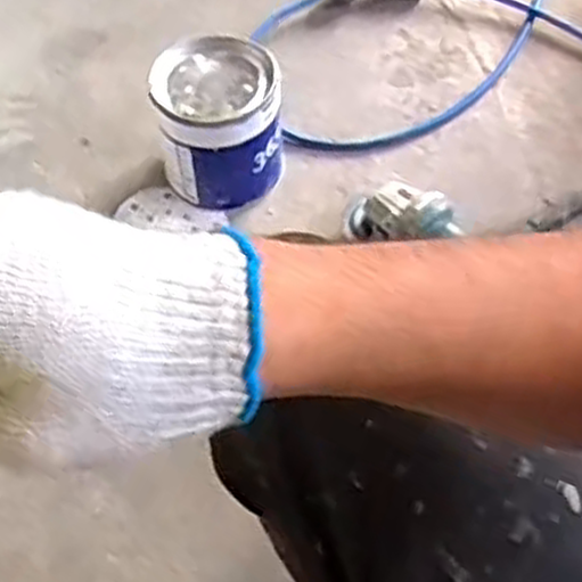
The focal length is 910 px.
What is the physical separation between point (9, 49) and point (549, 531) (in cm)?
112.3

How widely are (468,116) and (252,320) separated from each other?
0.999 m

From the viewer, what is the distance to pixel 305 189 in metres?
1.122

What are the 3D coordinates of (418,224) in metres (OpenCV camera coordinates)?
(0.135, -0.071, 0.980)

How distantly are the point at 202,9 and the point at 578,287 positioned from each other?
1.145m

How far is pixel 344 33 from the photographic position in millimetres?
1287

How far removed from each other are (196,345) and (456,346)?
84mm

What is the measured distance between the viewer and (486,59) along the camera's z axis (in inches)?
49.79

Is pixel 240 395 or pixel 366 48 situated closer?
pixel 240 395

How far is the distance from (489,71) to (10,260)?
1113 mm

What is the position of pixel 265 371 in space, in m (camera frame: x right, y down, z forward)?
(-0.007, 0.023, 0.268)

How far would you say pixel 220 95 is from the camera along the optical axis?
3.374ft

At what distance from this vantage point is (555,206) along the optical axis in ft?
3.534

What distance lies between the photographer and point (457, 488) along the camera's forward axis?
483mm

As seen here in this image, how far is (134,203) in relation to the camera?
112.5 centimetres

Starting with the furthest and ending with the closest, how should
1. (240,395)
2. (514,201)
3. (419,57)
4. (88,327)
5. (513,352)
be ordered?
(419,57), (514,201), (513,352), (240,395), (88,327)

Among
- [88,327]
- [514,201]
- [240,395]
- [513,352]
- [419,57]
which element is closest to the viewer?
[88,327]

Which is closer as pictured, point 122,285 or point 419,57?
point 122,285

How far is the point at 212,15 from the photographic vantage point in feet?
4.461

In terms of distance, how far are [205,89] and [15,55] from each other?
44.2cm

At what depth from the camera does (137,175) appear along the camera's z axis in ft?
3.733

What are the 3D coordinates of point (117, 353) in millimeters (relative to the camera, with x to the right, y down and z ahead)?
(-45, 16, 236)

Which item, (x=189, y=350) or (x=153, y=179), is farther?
(x=153, y=179)
